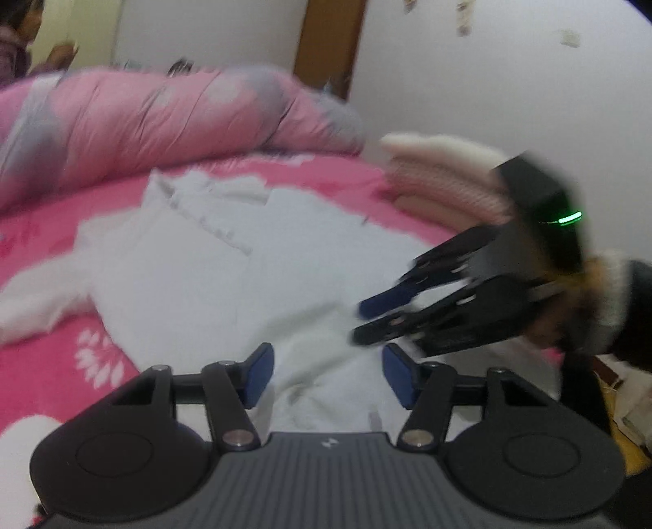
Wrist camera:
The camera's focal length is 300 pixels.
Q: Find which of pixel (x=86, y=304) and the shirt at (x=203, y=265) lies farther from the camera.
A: The shirt at (x=203, y=265).
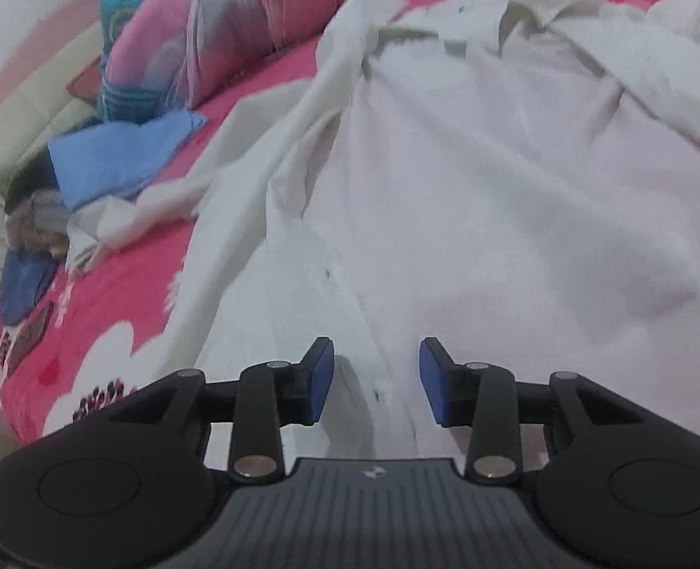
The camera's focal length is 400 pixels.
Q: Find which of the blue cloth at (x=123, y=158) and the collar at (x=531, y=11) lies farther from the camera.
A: The blue cloth.
